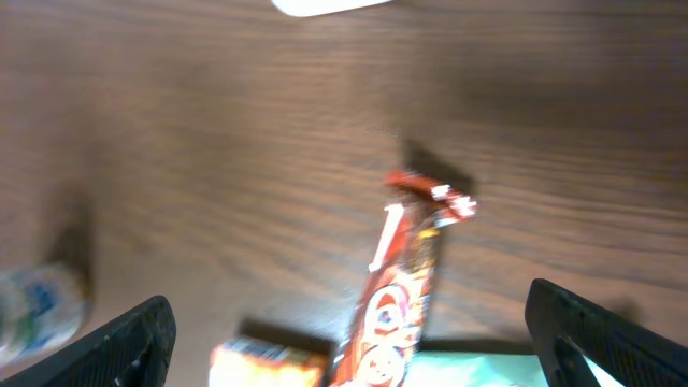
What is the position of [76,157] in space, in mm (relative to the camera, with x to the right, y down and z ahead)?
(-234, -31, 306)

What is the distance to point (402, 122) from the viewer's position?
0.23m

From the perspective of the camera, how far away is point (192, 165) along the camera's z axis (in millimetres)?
271

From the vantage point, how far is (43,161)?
317 mm

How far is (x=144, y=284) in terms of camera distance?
0.28 metres

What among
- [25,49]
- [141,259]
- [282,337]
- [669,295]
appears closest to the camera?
[669,295]

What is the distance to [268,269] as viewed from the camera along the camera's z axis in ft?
0.81

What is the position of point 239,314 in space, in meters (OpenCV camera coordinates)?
(-0.073, 0.088, 0.251)

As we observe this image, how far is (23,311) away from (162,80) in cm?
19.6

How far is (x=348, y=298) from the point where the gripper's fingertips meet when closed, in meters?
0.14

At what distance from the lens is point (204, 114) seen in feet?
0.89

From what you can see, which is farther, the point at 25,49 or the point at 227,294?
the point at 25,49

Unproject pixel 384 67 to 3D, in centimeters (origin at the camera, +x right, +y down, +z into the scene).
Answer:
(2.9, -8.4, 23.4)

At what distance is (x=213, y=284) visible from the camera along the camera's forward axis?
0.26m

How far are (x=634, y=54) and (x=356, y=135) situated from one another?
165mm

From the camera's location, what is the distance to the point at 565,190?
0.655ft

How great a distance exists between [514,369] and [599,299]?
61mm

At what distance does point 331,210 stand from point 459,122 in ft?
0.33

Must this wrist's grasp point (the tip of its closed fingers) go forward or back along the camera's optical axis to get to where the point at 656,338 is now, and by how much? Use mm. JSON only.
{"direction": "back", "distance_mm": 32}

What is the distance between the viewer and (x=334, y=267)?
0.23 metres

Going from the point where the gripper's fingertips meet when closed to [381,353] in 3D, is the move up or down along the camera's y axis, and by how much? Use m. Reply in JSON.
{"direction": "down", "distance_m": 0.058}

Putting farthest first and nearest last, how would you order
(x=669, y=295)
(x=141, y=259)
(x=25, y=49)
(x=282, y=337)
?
(x=25, y=49) > (x=141, y=259) > (x=282, y=337) > (x=669, y=295)

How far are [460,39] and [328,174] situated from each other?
0.12m

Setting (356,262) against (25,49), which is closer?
(356,262)

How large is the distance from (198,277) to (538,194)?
240 mm

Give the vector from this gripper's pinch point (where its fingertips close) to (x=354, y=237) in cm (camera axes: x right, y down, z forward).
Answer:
(0.9, -0.5, 13.7)

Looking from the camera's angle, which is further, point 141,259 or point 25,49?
point 25,49
